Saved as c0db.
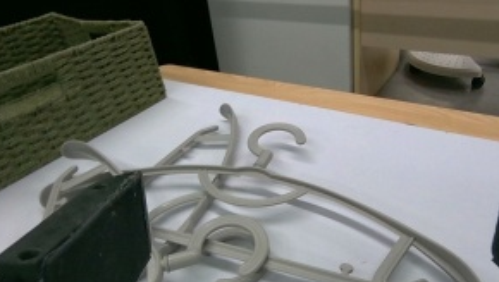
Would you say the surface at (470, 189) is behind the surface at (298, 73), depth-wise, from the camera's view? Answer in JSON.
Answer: {"answer": false}
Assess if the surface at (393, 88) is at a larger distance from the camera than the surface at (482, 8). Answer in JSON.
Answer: {"answer": true}
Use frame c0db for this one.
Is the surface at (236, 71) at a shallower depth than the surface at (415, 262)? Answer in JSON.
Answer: {"answer": false}
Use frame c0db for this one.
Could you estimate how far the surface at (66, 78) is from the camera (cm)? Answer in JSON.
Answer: {"answer_cm": 50}
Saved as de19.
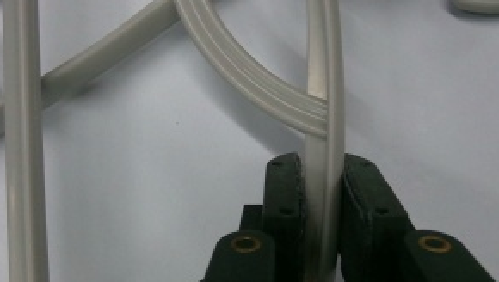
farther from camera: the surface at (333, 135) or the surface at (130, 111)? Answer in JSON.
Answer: {"answer": "surface at (130, 111)"}
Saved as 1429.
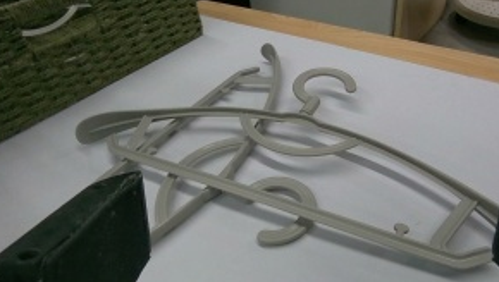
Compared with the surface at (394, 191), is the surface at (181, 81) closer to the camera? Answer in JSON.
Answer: {"answer": false}
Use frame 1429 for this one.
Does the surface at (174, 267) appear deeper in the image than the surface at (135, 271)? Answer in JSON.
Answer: {"answer": true}
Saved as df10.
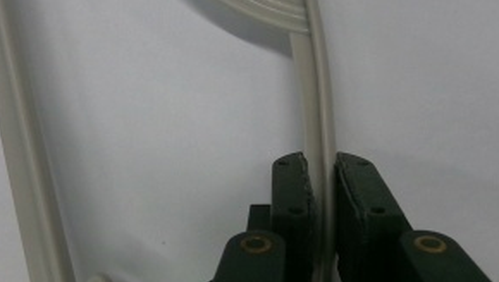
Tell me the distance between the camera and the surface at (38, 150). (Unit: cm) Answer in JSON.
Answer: {"answer_cm": 11}
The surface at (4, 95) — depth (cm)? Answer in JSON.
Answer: {"answer_cm": 11}
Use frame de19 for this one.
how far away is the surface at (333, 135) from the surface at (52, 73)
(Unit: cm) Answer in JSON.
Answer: {"answer_cm": 9}
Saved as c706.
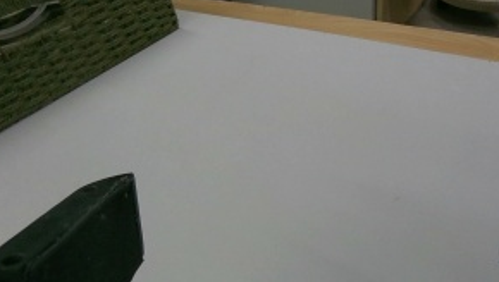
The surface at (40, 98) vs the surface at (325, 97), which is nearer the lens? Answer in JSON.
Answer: {"answer": "surface at (325, 97)"}
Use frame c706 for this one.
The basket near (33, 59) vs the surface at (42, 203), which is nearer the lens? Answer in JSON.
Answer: {"answer": "surface at (42, 203)"}
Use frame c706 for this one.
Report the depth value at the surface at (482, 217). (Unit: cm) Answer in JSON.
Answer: {"answer_cm": 23}
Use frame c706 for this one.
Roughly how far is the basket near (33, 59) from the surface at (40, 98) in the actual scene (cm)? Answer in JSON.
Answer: {"answer_cm": 4}
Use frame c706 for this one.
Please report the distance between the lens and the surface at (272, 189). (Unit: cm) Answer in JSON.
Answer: {"answer_cm": 29}
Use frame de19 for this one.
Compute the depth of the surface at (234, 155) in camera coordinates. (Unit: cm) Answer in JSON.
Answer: {"answer_cm": 12}
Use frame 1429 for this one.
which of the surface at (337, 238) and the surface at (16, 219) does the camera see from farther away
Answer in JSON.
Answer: {"answer": "surface at (16, 219)"}
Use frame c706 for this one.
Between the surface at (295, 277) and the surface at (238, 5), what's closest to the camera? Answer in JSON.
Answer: {"answer": "surface at (295, 277)"}
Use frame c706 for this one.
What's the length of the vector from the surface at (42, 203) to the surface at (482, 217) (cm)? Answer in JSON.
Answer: {"answer_cm": 35}
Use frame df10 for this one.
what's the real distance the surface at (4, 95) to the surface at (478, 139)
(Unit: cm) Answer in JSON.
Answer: {"answer_cm": 13}
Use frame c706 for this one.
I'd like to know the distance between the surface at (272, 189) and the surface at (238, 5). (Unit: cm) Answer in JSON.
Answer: {"answer_cm": 44}
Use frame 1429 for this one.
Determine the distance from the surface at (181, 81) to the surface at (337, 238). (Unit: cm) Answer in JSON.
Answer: {"answer_cm": 30}
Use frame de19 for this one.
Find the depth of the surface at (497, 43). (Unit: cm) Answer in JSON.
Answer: {"answer_cm": 11}
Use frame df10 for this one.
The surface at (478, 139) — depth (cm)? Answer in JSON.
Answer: {"answer_cm": 11}
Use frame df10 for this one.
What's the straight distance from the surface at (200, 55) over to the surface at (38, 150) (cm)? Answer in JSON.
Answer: {"answer_cm": 5}
